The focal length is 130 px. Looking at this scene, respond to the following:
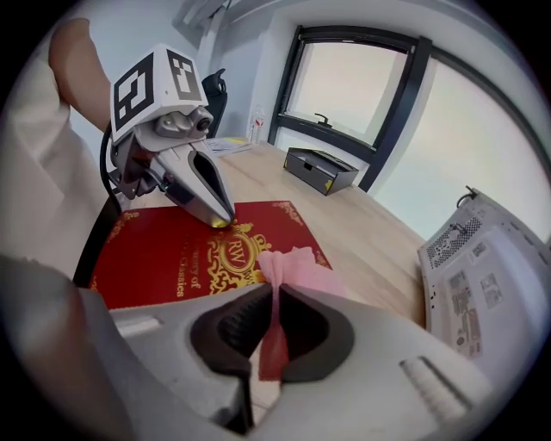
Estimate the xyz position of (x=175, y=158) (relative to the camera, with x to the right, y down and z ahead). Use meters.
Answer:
(-0.094, -0.057, 0.095)

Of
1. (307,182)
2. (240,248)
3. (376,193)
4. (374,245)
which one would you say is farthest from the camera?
(376,193)

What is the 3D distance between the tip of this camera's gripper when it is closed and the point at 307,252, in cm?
6.0

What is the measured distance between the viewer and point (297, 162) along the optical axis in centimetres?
41.6

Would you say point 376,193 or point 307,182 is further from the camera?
point 376,193

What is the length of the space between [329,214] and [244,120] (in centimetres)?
104.2

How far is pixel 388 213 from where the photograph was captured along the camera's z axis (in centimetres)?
44.0

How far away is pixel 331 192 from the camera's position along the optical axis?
398mm

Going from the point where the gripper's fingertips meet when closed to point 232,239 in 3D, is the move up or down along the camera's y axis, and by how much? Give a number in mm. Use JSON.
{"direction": "up", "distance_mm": 30}

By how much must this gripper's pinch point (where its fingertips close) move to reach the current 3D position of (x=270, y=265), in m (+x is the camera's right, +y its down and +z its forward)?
(0.001, -0.007, 0.019)

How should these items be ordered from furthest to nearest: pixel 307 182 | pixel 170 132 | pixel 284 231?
pixel 307 182
pixel 284 231
pixel 170 132

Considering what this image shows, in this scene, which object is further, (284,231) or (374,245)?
(374,245)

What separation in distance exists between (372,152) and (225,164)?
843 millimetres

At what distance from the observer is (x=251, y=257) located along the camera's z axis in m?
0.137

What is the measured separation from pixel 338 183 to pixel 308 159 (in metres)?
0.131

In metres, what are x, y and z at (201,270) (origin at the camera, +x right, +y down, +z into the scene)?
(-0.073, 0.049, 0.111)

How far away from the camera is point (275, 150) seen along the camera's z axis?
65.4 cm

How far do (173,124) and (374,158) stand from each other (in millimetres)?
914

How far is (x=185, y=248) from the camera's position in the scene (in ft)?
0.401

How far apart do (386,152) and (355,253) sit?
733mm

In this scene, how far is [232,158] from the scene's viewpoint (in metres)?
0.459

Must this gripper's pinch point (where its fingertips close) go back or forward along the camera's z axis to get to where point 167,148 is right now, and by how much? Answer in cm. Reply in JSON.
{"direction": "back", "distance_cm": 2.0}

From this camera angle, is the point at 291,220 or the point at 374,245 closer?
the point at 291,220

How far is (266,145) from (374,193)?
30.61 inches

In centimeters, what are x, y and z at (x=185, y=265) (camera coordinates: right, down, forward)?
(-9.1, 4.5, 10.9)

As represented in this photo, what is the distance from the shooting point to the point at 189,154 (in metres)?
0.113

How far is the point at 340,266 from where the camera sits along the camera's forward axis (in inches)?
8.17
